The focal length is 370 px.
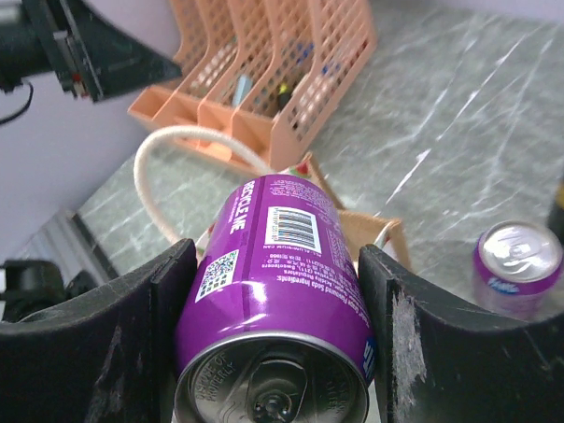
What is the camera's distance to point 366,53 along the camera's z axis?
61.1 centimetres

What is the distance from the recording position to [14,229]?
70.8cm

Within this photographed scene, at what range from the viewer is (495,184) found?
0.431 meters

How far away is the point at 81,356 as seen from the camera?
0.062 metres

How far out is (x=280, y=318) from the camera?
0.305 feet

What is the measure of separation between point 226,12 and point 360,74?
270 mm

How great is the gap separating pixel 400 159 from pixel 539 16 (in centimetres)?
30.6

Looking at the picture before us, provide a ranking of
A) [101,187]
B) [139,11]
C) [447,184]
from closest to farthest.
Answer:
1. [447,184]
2. [139,11]
3. [101,187]

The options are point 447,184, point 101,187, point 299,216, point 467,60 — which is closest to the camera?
point 299,216

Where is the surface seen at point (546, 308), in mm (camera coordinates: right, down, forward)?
(262, 96, 351)

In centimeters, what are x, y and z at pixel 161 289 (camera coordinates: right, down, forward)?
(-3.2, 2.1, 9.8)

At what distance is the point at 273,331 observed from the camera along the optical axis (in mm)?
90

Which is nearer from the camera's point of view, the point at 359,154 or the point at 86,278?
the point at 359,154

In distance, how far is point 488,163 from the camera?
44.7 centimetres

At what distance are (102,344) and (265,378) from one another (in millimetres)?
42

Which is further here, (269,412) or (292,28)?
(292,28)

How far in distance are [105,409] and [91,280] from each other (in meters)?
0.610

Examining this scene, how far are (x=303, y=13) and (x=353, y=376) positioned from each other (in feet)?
1.963

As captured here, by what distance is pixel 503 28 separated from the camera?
539 millimetres

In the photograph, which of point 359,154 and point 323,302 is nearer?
point 323,302

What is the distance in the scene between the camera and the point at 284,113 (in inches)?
20.09

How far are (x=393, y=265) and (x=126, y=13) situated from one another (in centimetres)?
73.1

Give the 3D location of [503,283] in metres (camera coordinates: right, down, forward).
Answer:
(0.175, 0.057, 0.282)
